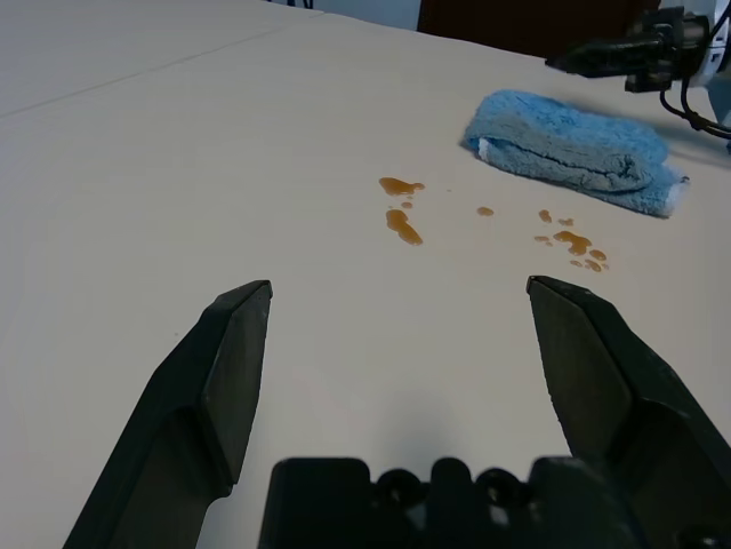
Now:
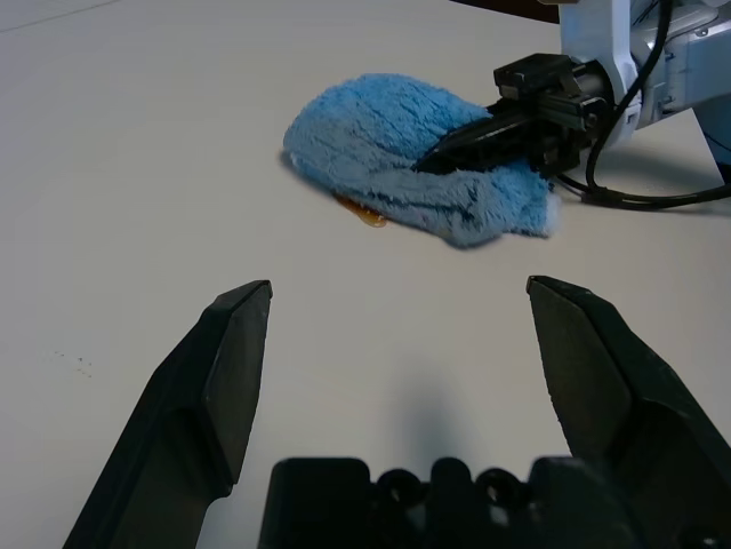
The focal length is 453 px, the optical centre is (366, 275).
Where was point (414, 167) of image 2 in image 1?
moved
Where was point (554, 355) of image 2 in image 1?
on the gripper
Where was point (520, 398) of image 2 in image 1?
hidden
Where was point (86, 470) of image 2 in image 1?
hidden
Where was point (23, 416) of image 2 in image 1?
[117, 400]
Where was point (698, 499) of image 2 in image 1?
on the gripper
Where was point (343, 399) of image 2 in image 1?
[396, 404]
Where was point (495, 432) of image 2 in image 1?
[541, 444]
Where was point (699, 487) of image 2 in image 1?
on the gripper
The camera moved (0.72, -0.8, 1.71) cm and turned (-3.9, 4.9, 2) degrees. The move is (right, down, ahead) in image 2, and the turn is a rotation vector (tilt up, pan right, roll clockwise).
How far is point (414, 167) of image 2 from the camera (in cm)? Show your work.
In image 1: it moved, so can't triangulate
Depth: about 27.0 cm
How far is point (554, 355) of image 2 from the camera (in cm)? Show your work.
In image 1: it moves with the camera, so can't triangulate
Depth: about 10.9 cm
